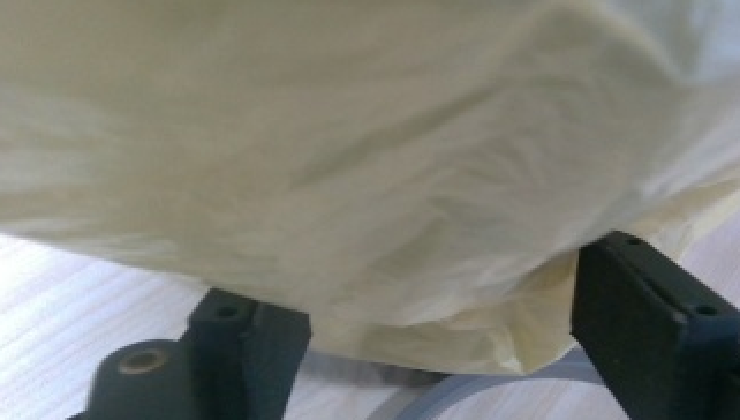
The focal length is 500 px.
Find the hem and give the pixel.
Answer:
(425, 347)

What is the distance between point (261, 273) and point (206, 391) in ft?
0.062

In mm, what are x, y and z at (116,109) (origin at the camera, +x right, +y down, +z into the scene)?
(-26, -10, 53)

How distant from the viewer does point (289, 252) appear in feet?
0.231

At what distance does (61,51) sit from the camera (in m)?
0.048

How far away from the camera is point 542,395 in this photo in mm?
213

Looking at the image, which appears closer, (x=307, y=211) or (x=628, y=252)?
(x=307, y=211)

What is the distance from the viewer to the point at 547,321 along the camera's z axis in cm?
10.7

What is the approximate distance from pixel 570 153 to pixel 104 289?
220 mm

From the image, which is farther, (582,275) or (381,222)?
(582,275)

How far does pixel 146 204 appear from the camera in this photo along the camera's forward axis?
0.207 ft

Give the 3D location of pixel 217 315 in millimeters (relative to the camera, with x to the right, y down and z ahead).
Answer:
(-22, 16, 74)

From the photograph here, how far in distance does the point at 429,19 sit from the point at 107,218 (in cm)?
4.6

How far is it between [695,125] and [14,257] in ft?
0.865

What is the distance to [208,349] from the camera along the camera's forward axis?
7.2cm

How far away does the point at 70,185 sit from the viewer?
6.1 cm

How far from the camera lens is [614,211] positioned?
0.074m

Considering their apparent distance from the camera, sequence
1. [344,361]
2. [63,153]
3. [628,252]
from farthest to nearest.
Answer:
[344,361]
[628,252]
[63,153]
